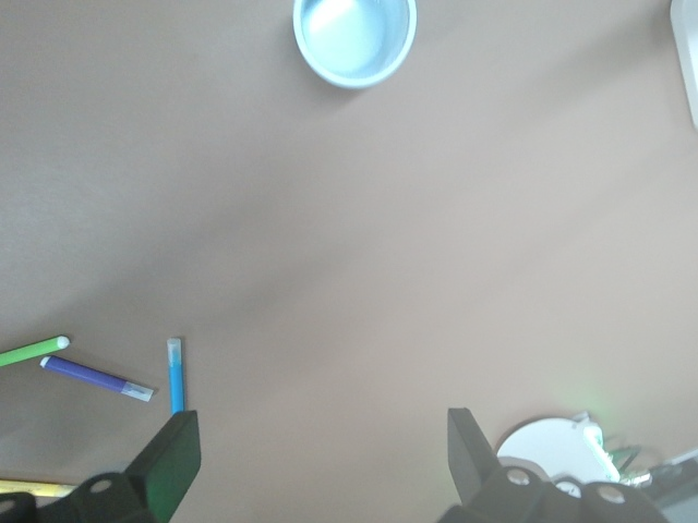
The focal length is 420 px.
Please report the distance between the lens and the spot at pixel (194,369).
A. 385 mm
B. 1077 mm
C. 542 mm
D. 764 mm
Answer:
C.
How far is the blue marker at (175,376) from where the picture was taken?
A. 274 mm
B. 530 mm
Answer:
B.
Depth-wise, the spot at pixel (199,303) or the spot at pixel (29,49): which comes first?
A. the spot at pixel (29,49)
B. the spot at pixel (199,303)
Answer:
A.
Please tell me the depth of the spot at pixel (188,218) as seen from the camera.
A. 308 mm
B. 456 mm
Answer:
B.
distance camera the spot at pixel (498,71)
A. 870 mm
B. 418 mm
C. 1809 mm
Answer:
B.
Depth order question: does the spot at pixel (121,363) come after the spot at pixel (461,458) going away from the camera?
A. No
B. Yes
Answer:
B.
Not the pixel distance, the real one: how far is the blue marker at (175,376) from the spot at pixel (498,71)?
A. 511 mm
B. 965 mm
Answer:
A.
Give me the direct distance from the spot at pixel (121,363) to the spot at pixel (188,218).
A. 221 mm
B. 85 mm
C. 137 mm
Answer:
A.
